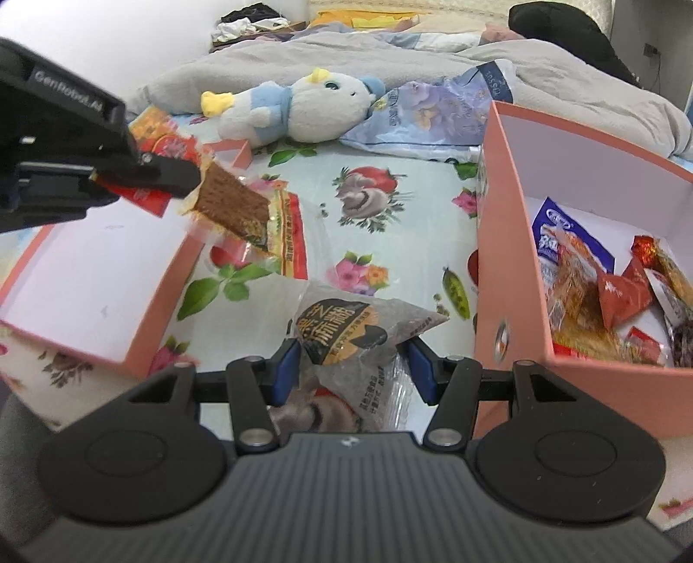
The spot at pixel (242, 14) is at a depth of 137.4 cm.
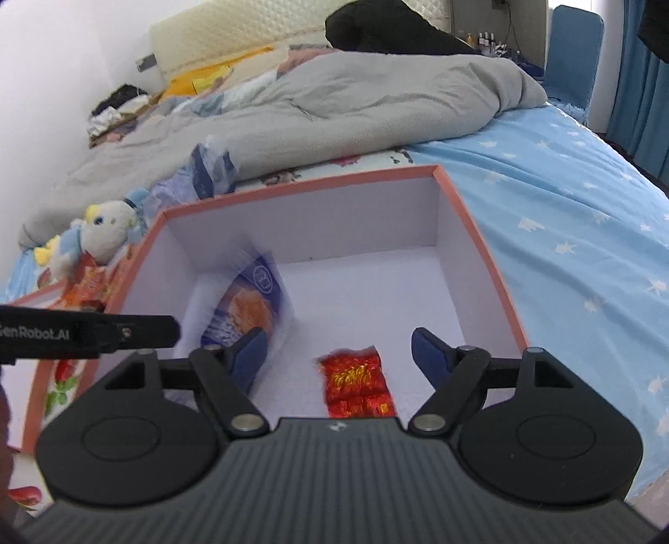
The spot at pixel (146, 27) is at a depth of 129.3 cm.
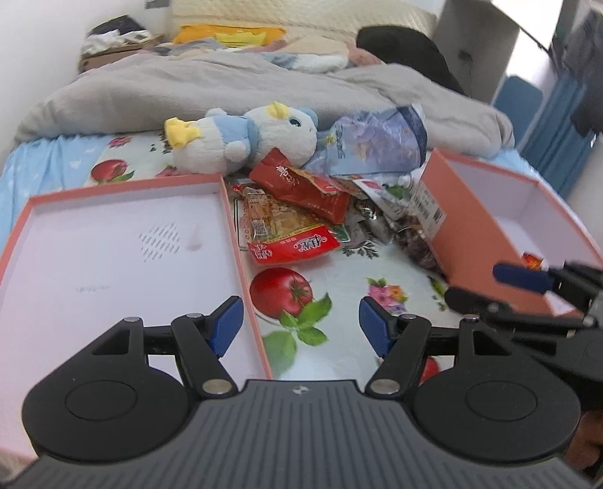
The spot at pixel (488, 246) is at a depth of 28.6 cm.
